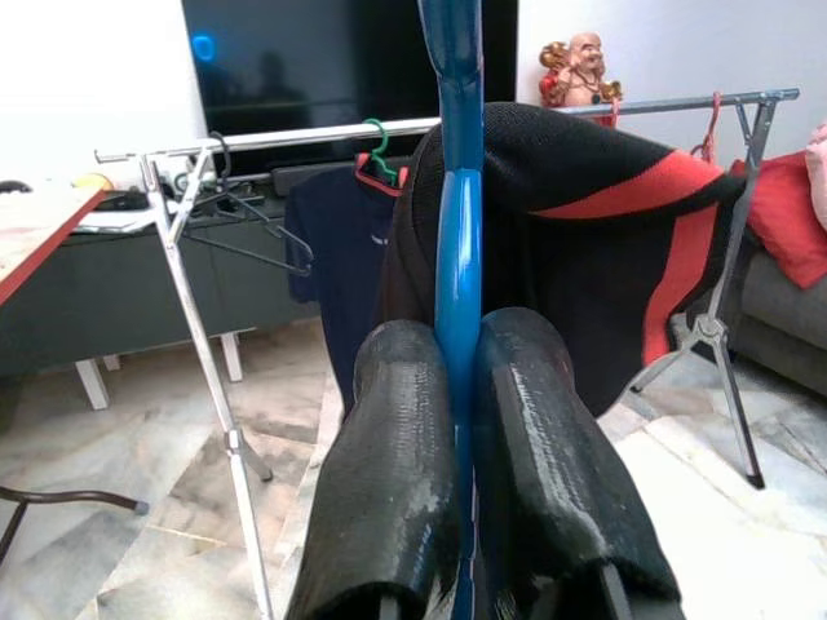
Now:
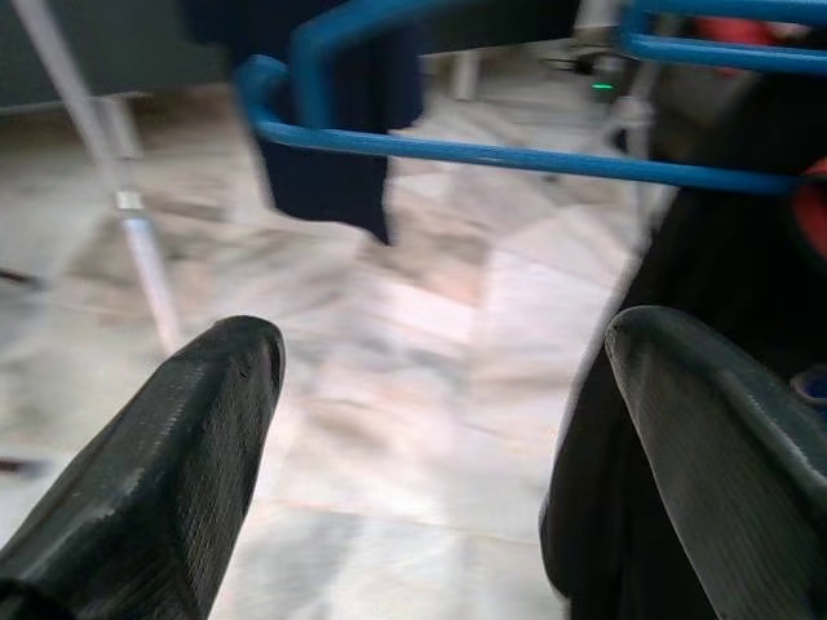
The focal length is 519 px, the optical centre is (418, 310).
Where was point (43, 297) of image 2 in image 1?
[146, 522]
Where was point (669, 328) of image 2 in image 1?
on the gripper
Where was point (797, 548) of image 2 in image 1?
on the gripper
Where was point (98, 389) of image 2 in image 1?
out of view
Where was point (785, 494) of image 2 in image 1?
on the gripper
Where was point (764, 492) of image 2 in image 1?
on the gripper
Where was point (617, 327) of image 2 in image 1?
on the gripper
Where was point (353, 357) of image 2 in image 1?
hidden
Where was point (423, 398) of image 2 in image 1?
out of view
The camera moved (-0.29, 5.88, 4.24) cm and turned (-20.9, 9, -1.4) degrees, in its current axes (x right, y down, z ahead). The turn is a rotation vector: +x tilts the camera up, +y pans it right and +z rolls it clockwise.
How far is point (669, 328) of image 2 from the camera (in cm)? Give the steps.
In image 1: it moves with the camera, so can't triangulate
Estimated depth ≈ 8.5 cm
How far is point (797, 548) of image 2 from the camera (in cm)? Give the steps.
In image 1: it moves with the camera, so can't triangulate
Estimated depth ≈ 5.8 cm
